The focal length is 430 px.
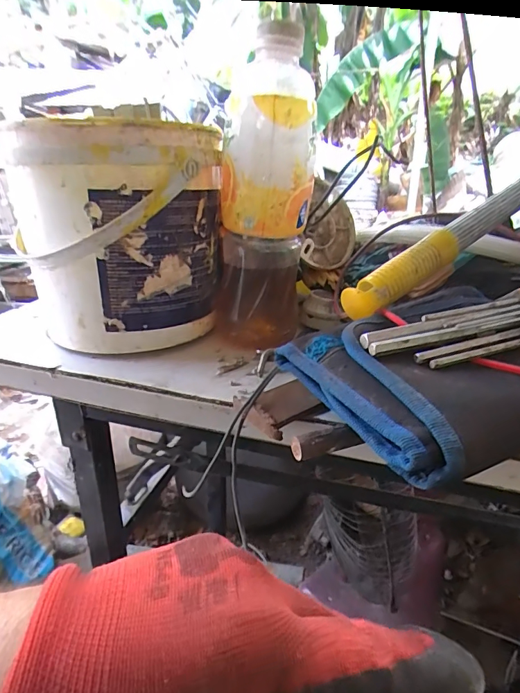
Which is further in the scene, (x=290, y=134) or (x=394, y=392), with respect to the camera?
(x=290, y=134)

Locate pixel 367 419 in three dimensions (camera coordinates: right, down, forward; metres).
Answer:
(0.060, 0.040, 0.237)

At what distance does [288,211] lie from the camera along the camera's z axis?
1.208 feet

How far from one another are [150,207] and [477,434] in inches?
10.77

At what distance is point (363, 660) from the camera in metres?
0.136

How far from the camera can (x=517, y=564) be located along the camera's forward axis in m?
1.044

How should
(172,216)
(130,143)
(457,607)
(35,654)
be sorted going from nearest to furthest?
(35,654)
(130,143)
(172,216)
(457,607)

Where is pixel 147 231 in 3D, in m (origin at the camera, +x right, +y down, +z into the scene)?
(-0.091, -0.093, 0.347)

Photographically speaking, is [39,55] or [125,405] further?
[39,55]

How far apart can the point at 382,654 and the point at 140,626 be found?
0.259 ft

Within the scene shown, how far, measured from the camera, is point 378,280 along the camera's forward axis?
0.318 meters

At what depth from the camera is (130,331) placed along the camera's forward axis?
378 mm

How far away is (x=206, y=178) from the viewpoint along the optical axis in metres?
0.379

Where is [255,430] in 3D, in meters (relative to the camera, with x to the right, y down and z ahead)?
(-0.004, 0.066, 0.335)

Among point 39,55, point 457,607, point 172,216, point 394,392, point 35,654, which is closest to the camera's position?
point 35,654

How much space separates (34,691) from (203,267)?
329 mm

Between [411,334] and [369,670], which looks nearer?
[369,670]

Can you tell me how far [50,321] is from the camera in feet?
1.383

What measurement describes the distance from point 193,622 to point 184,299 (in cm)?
29.5

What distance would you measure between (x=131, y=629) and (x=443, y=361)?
21.9cm

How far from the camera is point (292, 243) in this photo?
1.293ft

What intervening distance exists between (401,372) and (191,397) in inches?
6.46

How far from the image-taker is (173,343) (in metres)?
0.401
